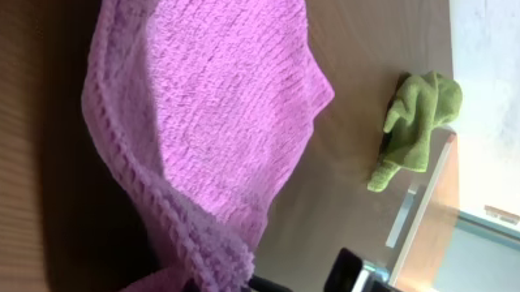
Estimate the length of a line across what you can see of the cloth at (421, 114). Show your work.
True size ~ 15.5 cm
Edges: (393, 176), (440, 74)
Apparent size = sqrt((440 - 393)**2 + (176 - 74)**2) = 112 px
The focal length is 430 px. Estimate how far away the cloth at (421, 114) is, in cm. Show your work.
Depth = focal length * true size / apparent size = 430 * 15.5 / 112 = 59.5 cm
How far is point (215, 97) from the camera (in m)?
0.262
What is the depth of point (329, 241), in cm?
56.6
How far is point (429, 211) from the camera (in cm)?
129.4
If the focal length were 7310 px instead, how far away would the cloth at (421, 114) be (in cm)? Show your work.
Depth = focal length * true size / apparent size = 7310 * 15.5 / 112 = 1011.7 cm
